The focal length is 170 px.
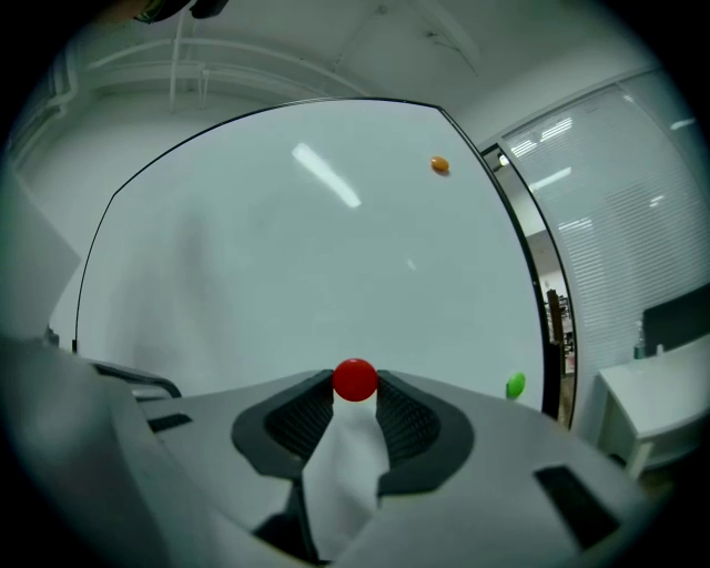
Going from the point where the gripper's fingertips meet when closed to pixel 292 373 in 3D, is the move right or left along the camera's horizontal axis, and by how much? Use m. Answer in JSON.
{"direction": "left", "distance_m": 0.052}

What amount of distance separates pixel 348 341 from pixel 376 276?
0.218 feet

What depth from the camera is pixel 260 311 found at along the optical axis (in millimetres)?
151

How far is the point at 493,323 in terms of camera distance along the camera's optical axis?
0.499 feet

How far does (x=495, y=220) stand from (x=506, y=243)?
0.120 ft

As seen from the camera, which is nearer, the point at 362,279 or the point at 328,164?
the point at 362,279

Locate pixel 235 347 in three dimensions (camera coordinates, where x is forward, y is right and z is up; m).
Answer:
(0.141, -0.121, -0.063)

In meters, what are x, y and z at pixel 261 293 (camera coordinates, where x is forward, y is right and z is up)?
(0.155, -0.096, -0.008)

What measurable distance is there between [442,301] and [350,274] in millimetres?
96

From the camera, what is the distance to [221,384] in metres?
0.130

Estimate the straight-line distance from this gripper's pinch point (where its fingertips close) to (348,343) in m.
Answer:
0.040

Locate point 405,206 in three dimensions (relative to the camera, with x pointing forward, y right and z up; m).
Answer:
(0.184, 0.058, 0.094)

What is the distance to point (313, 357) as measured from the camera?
142 millimetres

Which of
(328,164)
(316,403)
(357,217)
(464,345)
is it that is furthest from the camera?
(328,164)

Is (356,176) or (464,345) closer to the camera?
(464,345)

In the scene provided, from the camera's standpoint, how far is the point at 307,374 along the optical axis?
13.9 centimetres

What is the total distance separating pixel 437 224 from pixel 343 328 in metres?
0.158

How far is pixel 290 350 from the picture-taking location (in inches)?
5.63

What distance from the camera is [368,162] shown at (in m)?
0.202

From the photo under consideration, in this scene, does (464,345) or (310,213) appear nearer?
(464,345)

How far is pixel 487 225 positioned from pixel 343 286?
20.5 centimetres

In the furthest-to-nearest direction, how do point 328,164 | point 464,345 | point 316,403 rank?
point 328,164 > point 464,345 > point 316,403

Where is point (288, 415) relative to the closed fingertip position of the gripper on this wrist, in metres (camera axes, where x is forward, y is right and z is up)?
(-0.048, -0.022, -0.003)

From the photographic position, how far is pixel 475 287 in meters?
0.162

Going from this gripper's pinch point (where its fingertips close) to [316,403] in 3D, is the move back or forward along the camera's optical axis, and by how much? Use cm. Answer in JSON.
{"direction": "back", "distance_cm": 2.4}

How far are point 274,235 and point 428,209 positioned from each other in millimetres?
183

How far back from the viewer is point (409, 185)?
7.60 inches
